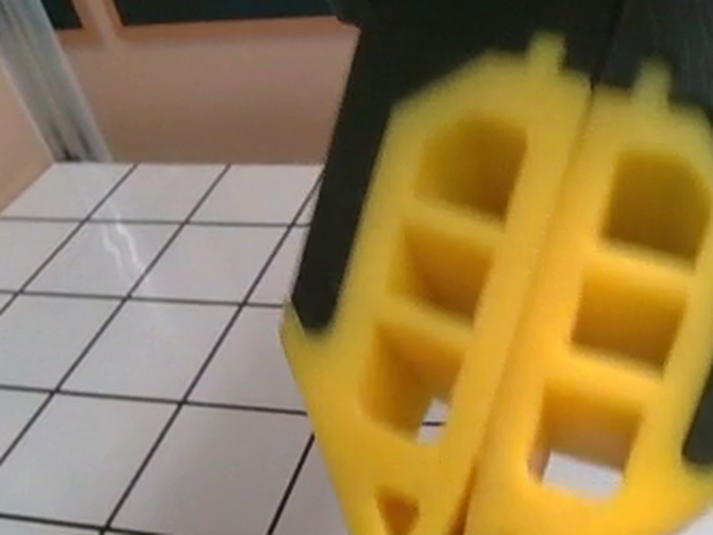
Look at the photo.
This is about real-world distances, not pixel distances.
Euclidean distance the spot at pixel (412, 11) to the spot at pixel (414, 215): 0.022 metres.
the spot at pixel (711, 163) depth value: 0.080 metres.
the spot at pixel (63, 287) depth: 0.709 metres.
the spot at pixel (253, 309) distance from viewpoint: 0.636 metres.
